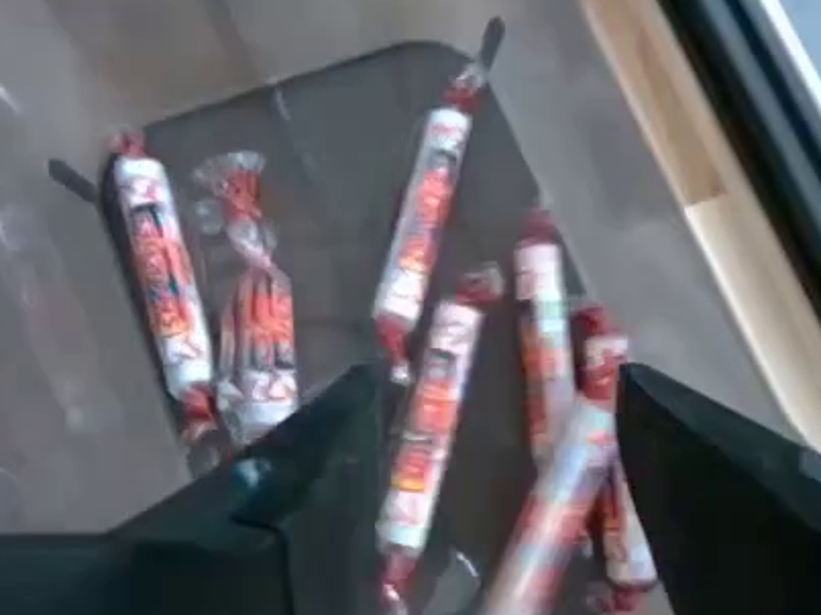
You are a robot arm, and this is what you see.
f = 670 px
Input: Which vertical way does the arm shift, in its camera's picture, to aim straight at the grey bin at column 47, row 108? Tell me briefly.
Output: Go up.
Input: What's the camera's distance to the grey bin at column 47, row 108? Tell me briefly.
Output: About 19.2 centimetres.
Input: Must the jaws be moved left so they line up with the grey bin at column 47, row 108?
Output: yes
